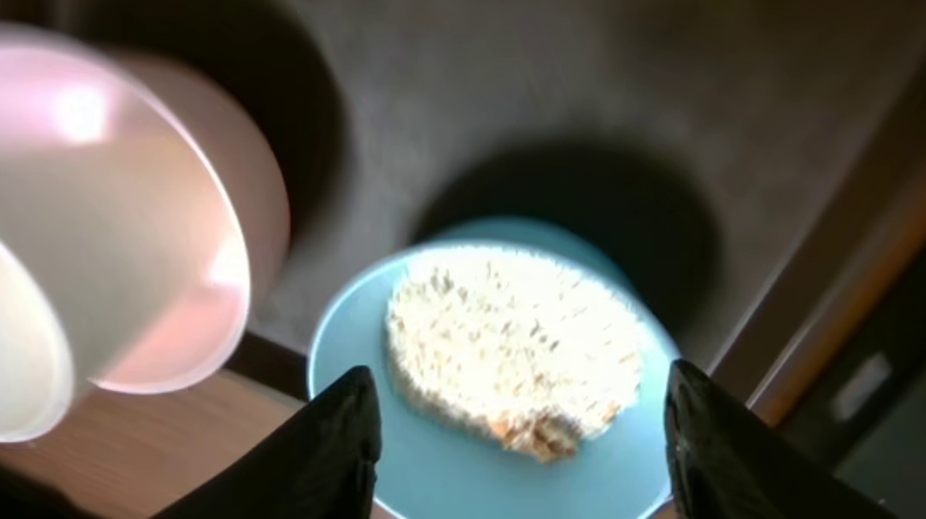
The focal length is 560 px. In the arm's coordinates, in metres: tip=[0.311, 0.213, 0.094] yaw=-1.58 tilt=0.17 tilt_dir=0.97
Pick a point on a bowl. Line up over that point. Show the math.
Bowl: pixel (450, 475)
Where the gripper would land: (550, 232)
Error right in the image ≈ -0.032 m
Error up in the image ≈ -0.093 m
Image right, in the arm's axes = (cos(yaw), sin(yaw)) = (cos(-1.58), sin(-1.58)) = (-0.009, -1.000)
Image up, in the arm's axes = (-sin(yaw), cos(yaw)) = (1.000, -0.009)
Move = error right × image right + error up × image up = -0.032 × (-0.009, -1.000) + (-0.093) × (1.000, -0.009) = (-0.093, 0.033) m
Goal = tip + move = (0.311, 0.213) + (-0.093, 0.033) = (0.218, 0.246) m
Length of the move = √((-0.093)² + 0.033²) = 0.099 m
Lined up to begin with (within 0.02 m)? 0.099 ≥ 0.02, so no
